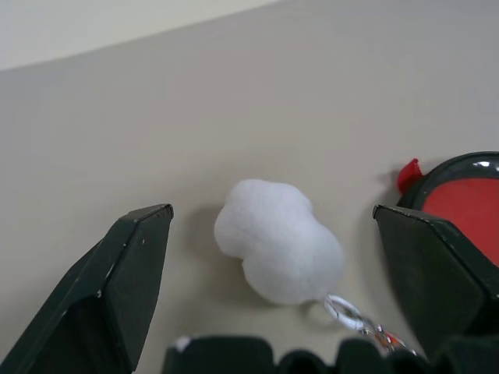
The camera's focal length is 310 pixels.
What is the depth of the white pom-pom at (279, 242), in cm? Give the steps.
True size ~ 5.8 cm
Endpoints: (233, 187), (325, 297)
Size in the image = sqrt((325 - 233)**2 + (297 - 187)**2) = 143 px
Depth = focal length * true size / size in the image = 310 * 5.8 / 143 = 12.6 cm
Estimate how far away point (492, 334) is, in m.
0.060
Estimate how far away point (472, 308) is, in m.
0.062
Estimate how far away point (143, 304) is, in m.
0.074
